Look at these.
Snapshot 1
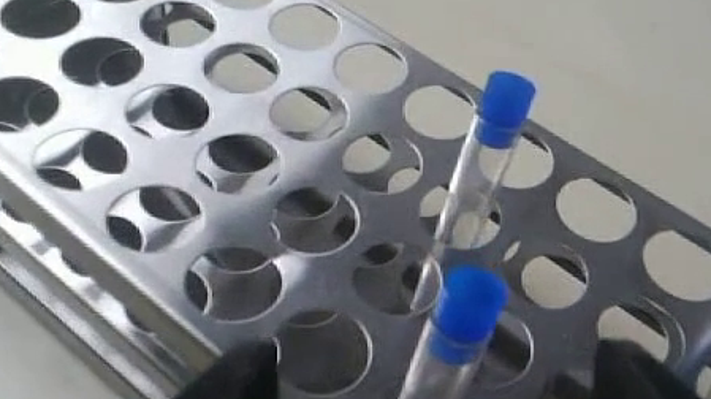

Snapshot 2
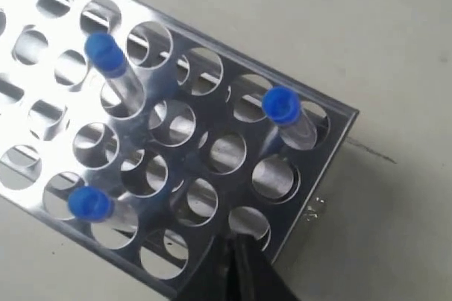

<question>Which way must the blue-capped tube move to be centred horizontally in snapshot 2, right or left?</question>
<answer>Right</answer>
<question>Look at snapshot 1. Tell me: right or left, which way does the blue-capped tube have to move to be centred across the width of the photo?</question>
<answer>Left</answer>
